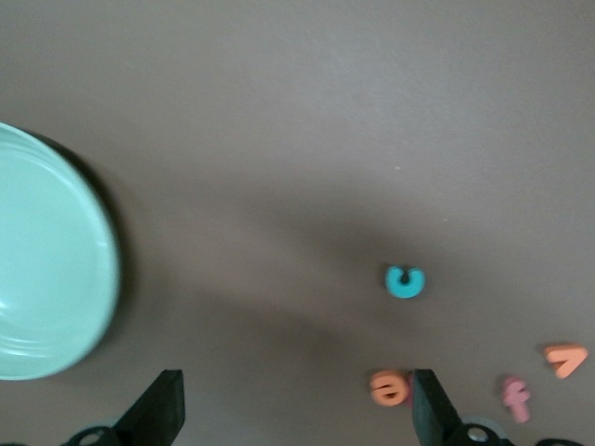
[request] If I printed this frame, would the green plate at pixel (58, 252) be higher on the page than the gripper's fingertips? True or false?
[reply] True.
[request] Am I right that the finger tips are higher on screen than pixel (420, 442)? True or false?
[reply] True.
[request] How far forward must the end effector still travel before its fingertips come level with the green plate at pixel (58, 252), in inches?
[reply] About 5.5 in along the axis.
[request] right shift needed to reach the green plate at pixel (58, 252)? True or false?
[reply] False.
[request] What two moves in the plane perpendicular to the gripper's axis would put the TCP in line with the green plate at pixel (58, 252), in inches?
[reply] It's 7.7 in to the left and 1.3 in up in the gripper's frame.
